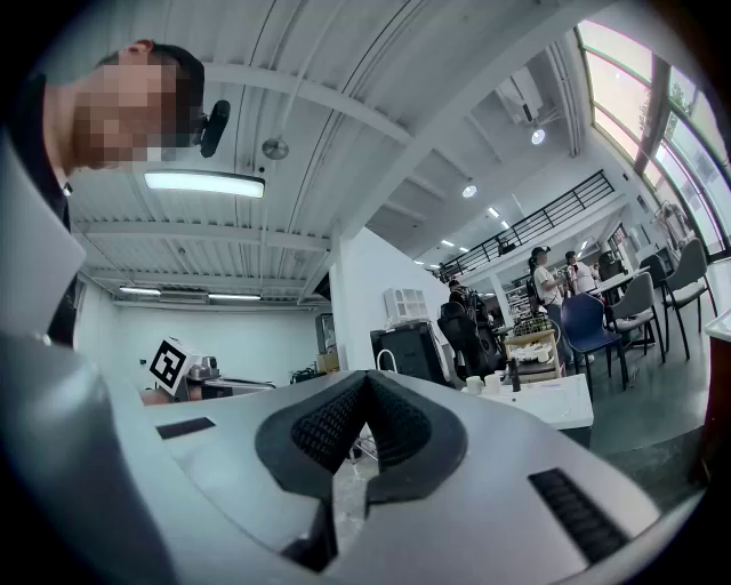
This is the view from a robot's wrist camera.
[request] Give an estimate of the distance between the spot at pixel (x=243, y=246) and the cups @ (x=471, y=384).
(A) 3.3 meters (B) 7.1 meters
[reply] A
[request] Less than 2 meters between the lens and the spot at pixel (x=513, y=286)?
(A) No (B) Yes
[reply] A
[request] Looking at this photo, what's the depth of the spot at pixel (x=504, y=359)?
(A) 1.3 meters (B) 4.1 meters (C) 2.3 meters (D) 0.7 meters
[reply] A
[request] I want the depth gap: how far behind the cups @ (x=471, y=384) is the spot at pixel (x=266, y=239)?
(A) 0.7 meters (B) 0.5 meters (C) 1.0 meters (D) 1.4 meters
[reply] D
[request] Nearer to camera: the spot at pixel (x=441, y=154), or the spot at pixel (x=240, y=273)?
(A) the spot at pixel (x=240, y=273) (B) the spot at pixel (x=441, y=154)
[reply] A
